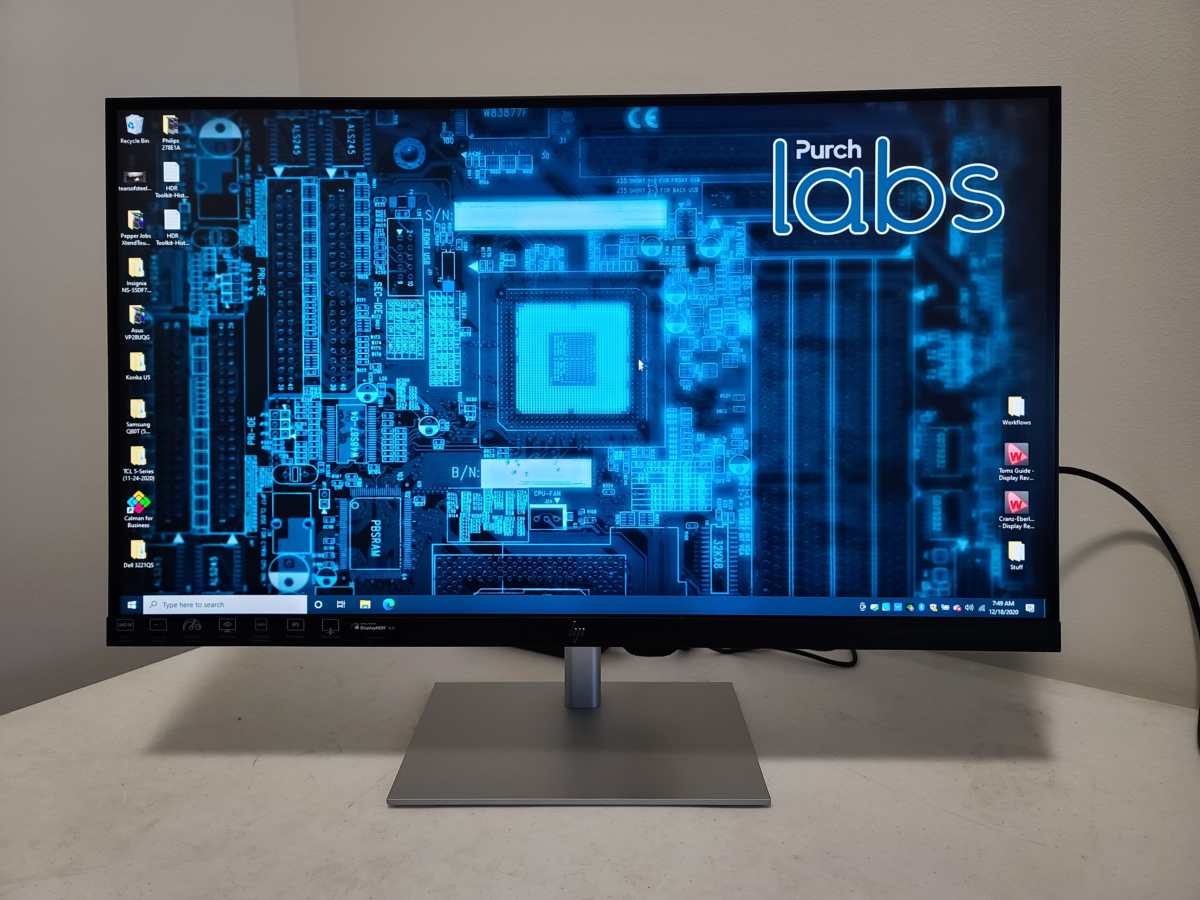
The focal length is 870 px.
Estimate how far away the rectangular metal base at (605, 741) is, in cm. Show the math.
Edge pixels: (403, 755), (757, 755)
Actual size ~ 27.5 cm
Size in pixels = 757 - 403 = 354 px
Distance from the camera = focal length * actual size / size in pixels = 870 * 27.5 / 354 = 67.6 cm
